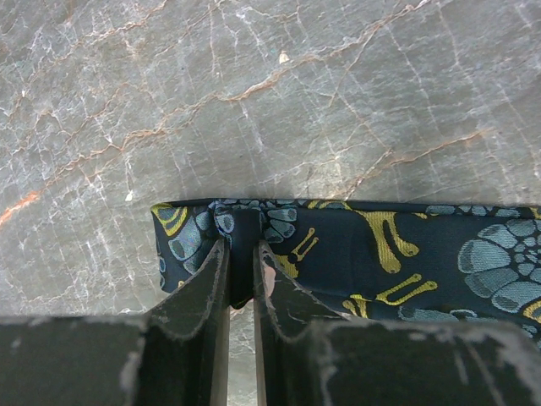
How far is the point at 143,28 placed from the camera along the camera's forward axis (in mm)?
175

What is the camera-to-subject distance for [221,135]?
0.163 metres

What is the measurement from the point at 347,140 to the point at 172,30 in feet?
0.322

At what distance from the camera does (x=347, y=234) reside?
13.7cm

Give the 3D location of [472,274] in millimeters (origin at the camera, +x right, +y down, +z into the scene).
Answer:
(65, 23, 121)

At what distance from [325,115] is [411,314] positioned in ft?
0.259

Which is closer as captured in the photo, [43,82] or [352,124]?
[352,124]

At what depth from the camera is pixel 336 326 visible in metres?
0.034

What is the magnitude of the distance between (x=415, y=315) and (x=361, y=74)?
3.47 inches

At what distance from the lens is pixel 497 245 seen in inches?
4.66

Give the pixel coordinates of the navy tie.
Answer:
(390, 244)

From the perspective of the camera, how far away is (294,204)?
14.9 centimetres

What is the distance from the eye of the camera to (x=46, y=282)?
22.8 cm

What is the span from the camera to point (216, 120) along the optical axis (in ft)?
0.535

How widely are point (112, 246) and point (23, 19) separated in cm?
14.9

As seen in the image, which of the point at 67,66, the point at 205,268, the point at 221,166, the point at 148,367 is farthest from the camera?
the point at 67,66

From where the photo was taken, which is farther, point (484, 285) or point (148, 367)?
point (484, 285)

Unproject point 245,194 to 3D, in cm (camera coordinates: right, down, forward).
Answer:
(-1.1, -0.4, 16.1)
